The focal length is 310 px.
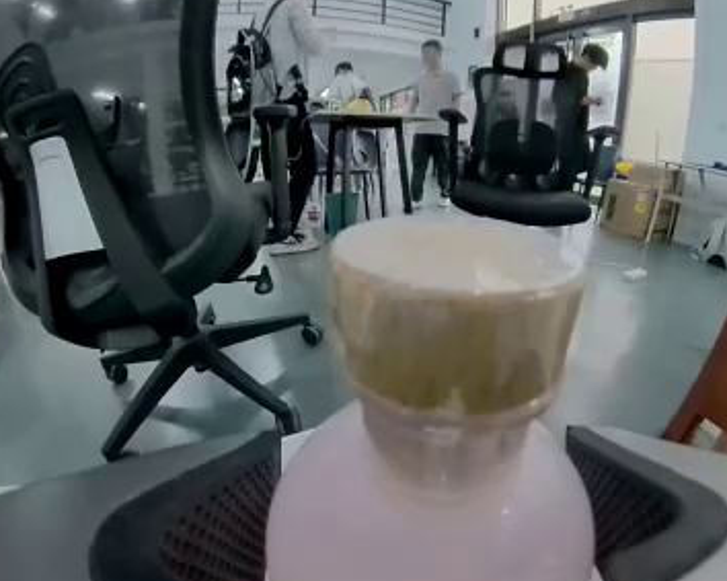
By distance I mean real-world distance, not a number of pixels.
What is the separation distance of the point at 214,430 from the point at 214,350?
0.650ft

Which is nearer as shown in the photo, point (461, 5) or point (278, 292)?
point (278, 292)

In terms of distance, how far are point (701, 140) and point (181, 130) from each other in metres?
3.67

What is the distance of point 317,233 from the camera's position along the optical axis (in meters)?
2.18

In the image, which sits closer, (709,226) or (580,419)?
(580,419)

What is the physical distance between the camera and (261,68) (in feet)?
4.33

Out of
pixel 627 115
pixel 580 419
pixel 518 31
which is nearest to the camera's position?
pixel 580 419

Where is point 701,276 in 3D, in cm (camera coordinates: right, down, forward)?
(218.1, -8.4, 129.6)

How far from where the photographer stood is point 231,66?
135.8 centimetres

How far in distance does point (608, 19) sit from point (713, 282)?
12.089 feet

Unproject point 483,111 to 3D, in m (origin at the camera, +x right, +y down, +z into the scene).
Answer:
(0.530, -0.844, 1.246)

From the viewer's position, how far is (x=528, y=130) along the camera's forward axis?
1.17m

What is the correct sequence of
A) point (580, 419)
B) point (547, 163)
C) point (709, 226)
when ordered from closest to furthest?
point (580, 419) → point (547, 163) → point (709, 226)

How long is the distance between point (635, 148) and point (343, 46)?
4846 mm

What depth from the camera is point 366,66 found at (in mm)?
4882

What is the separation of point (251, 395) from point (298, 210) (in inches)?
52.30

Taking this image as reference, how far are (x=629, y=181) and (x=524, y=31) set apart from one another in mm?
3458

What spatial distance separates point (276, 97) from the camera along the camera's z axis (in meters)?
1.42

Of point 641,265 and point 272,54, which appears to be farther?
point 641,265

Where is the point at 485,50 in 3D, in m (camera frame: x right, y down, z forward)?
(1.874, -4.094, 4.137)

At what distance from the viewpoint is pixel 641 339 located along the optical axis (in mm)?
849

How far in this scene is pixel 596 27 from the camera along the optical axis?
255.6 centimetres

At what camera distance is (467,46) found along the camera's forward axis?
4481 millimetres
